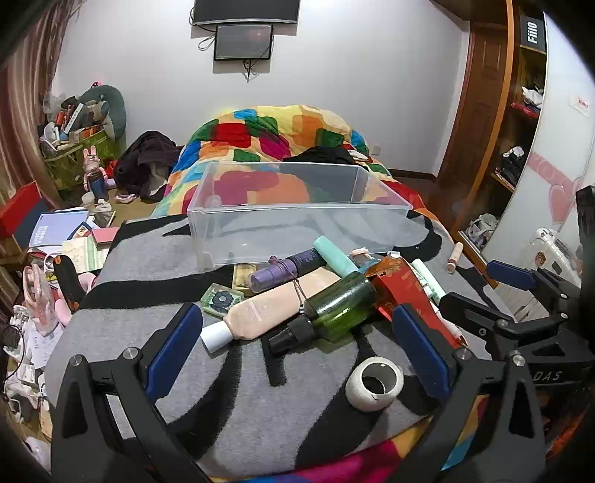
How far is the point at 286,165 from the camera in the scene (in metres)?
0.35

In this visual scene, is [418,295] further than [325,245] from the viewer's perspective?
No

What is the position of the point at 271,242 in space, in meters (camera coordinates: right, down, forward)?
(-0.028, 0.002, 0.246)

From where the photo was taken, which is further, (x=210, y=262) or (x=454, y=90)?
(x=454, y=90)

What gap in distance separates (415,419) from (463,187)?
2.41m

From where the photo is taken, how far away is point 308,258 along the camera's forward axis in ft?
0.77

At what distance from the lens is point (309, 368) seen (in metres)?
0.16

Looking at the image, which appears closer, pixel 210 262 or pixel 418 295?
pixel 418 295

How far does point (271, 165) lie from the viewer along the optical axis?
347mm

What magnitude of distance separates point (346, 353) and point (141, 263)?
0.25 metres

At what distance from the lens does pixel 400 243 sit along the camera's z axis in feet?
1.06

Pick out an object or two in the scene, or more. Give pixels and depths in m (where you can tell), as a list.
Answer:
- purple bottle [282,269]: 0.217 m
- colourful quilt [268,137]: 0.838 m
- wooden wardrobe [494,111]
- beige tube [268,308]: 0.189 m
- mint tube [334,256]: 0.235 m
- tape roll [375,382]: 0.145 m

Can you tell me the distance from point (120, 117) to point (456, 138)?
3.02 metres

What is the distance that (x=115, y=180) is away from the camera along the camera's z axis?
730 mm

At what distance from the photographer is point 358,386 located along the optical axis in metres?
0.12

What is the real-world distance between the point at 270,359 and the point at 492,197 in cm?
179.2

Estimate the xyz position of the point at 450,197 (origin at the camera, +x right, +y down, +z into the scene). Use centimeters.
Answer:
(160.9, -44.6, 198.6)

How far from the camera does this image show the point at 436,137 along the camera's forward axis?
76.84 inches
